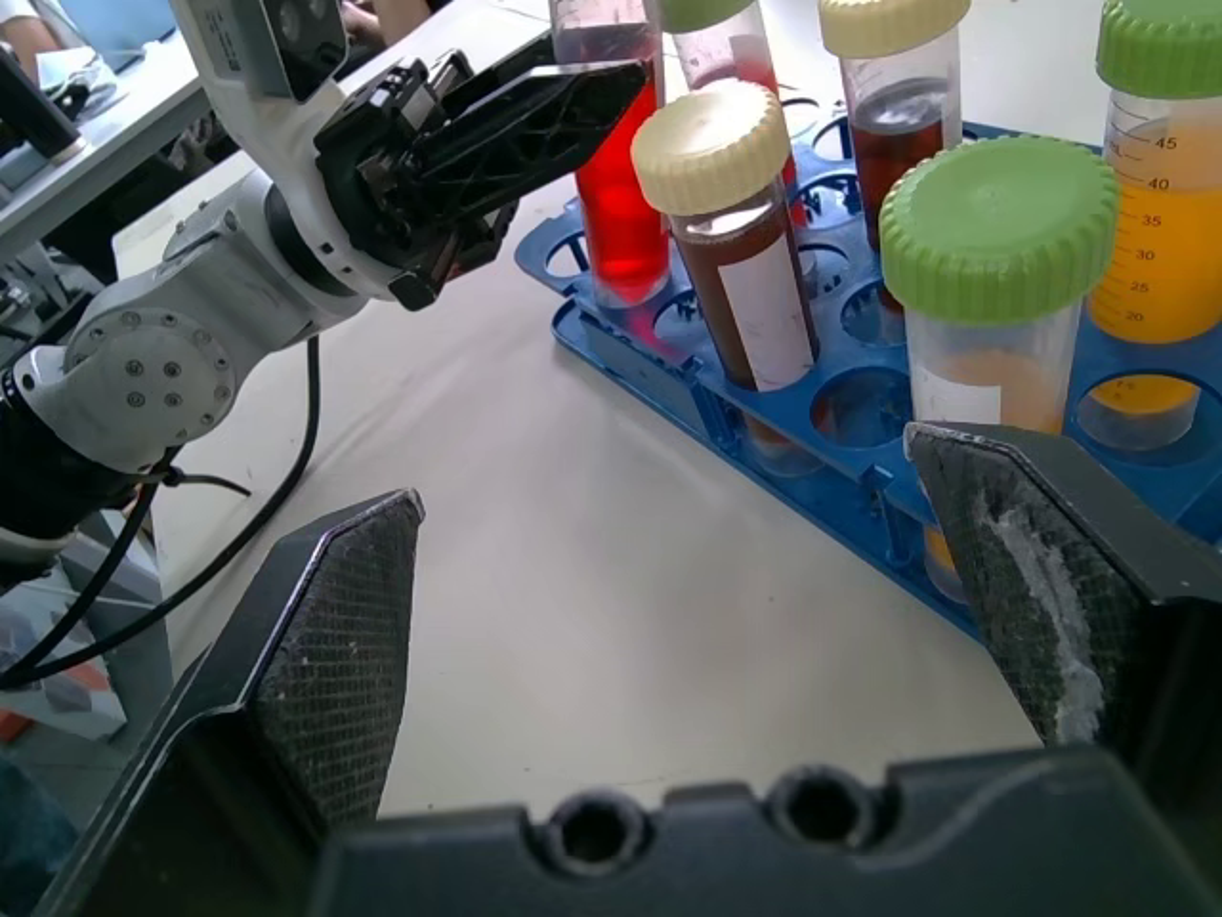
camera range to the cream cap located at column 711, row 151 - 160 mm
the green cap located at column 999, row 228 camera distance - 120 mm
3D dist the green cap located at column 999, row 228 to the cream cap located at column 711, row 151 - 64 mm
